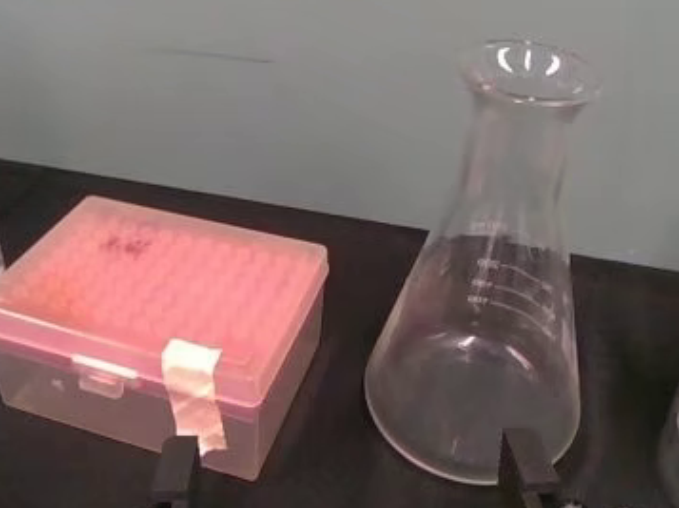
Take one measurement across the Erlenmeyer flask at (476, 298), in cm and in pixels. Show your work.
Physical size ≈ 16.0 cm
Opposite edges: (467, 483), (490, 42)
Size in the image = √((490 - 467)² + (483 - 42)²) = 442 px
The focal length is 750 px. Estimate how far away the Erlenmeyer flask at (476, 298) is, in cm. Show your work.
Depth = focal length × physical size / size in the image = 750 × 16.0 / 442 = 27.1 cm
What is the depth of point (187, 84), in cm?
71.7
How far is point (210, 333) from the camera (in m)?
0.273
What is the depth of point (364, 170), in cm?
71.6
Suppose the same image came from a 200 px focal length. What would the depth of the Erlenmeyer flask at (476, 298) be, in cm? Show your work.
Depth = focal length × physical size / size in the image = 200 × 16.0 / 442 = 7.2 cm
